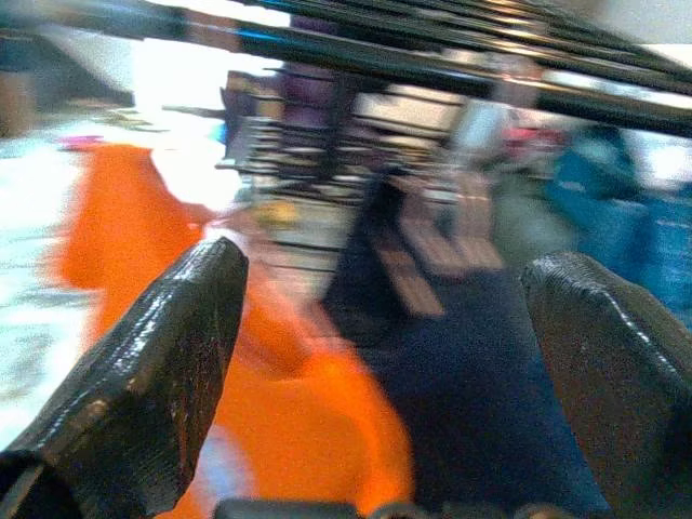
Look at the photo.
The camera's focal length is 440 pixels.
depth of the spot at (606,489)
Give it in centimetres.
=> approx. 7 centimetres
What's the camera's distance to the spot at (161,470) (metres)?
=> approx. 0.06 metres
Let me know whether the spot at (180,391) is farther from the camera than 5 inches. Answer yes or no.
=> no
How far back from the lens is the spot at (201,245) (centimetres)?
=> approx. 9 centimetres
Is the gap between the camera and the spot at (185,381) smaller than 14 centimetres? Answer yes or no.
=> yes
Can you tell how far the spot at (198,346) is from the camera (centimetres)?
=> approx. 7 centimetres
